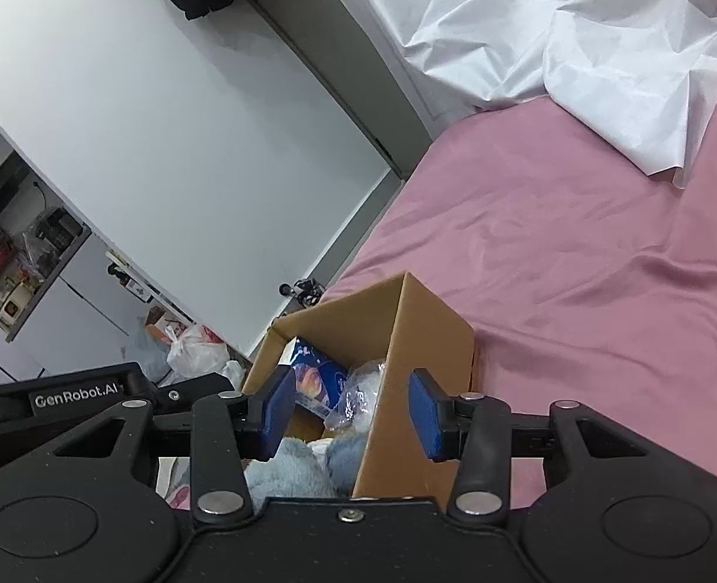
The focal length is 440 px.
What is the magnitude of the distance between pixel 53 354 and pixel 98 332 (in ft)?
0.969

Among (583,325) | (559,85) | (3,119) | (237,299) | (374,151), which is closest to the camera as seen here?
(583,325)

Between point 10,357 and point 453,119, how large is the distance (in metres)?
2.682

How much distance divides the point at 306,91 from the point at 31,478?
155.8cm

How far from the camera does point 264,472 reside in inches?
10.40

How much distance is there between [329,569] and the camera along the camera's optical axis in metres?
0.046

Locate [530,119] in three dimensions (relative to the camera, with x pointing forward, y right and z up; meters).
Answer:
(0.445, 0.197, 0.193)

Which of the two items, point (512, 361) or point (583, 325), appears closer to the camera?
point (583, 325)

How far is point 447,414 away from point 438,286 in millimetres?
311

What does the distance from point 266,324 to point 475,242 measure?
113.0 centimetres

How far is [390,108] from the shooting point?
4.527ft

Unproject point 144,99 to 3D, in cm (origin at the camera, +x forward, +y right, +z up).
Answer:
(111.2, -64.2, 57.0)

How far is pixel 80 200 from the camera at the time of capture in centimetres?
105.2

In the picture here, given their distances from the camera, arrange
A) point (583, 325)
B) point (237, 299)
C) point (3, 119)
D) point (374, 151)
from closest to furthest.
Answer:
point (583, 325) → point (3, 119) → point (237, 299) → point (374, 151)

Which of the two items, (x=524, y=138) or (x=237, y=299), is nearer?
(x=524, y=138)

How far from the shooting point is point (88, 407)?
124 mm

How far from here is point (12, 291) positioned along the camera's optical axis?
1.815 meters

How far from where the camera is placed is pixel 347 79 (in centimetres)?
138.0

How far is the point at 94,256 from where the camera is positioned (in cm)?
203.6

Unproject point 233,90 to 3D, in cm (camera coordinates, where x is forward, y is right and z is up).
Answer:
(127.0, -40.5, 64.6)

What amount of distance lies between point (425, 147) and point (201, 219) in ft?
2.571

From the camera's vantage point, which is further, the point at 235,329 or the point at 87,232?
the point at 87,232

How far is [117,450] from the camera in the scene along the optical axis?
0.067 metres
